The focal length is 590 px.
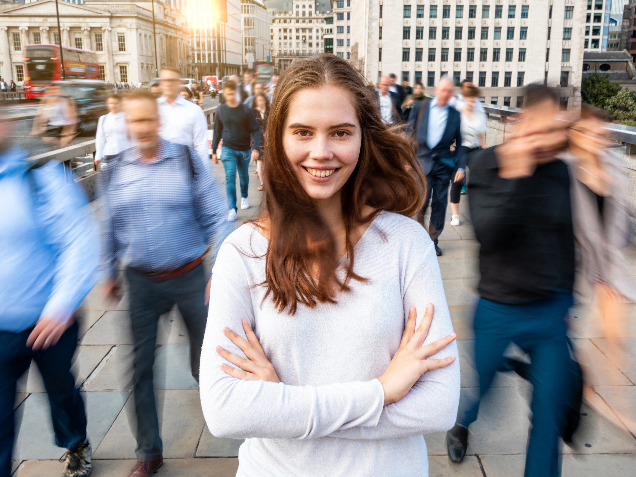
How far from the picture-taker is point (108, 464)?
10.3ft

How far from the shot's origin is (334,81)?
1.38 meters

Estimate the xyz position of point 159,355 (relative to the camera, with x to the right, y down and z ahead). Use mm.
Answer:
(-1140, 843, 4302)

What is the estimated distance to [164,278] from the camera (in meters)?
3.08

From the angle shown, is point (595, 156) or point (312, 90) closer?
point (312, 90)

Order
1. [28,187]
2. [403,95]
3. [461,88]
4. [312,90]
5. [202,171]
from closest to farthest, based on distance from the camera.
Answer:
[312,90], [28,187], [202,171], [461,88], [403,95]

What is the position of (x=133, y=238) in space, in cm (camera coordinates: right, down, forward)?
(-94, 0, 303)

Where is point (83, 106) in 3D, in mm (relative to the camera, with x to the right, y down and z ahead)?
(-9231, -5196, 23478)

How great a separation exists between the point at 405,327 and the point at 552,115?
5.11ft

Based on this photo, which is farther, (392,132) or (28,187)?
(28,187)

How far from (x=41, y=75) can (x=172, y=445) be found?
142 ft

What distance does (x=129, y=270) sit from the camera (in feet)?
10.1

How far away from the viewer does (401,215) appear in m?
1.51

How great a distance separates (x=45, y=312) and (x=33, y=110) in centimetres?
3628

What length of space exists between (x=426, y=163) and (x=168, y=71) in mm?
3273

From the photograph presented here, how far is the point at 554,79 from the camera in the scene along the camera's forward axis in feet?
9.21

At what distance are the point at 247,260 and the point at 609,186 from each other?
1.84 meters

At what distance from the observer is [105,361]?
4.36 m

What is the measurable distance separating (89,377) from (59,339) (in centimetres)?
158

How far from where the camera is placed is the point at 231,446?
3269mm

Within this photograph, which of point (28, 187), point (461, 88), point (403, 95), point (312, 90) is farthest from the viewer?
point (403, 95)

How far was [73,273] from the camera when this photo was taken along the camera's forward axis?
2477mm

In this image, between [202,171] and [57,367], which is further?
[202,171]
